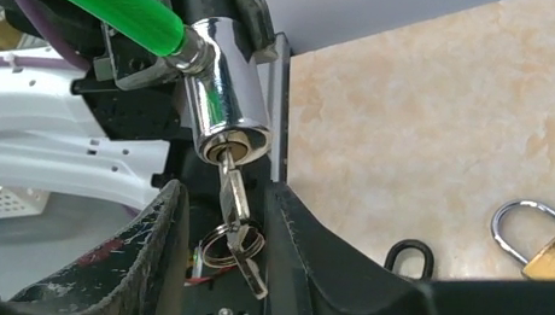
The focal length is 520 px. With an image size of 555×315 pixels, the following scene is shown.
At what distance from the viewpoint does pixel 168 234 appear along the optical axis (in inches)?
4.15

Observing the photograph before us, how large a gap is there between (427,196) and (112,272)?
1.530 feet

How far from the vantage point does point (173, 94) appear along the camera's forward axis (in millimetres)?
331

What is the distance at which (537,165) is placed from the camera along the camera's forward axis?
0.493m

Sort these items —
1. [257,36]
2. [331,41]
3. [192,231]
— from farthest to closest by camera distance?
[331,41] → [192,231] → [257,36]

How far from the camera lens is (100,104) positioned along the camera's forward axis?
34.7cm

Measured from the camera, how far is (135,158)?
44.3cm

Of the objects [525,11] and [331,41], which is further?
[331,41]

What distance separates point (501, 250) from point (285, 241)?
41.3 cm

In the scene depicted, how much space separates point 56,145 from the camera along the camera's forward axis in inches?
17.26

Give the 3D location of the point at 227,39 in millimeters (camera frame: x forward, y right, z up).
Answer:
(150, -15, 35)

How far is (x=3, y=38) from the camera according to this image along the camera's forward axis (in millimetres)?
1263

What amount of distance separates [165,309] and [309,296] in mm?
35

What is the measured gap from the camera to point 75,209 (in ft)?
2.247

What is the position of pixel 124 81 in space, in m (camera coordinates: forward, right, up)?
(0.210, -0.063, 0.031)

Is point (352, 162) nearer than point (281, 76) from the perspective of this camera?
Yes

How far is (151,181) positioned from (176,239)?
1.112ft

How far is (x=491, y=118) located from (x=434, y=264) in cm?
16.5

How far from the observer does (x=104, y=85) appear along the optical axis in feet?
1.105

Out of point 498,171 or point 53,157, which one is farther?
point 498,171

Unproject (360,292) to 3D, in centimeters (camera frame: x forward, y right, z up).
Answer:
(7.5, 1.1, -1.9)

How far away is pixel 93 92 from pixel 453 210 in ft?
1.111

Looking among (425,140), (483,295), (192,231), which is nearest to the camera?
(483,295)
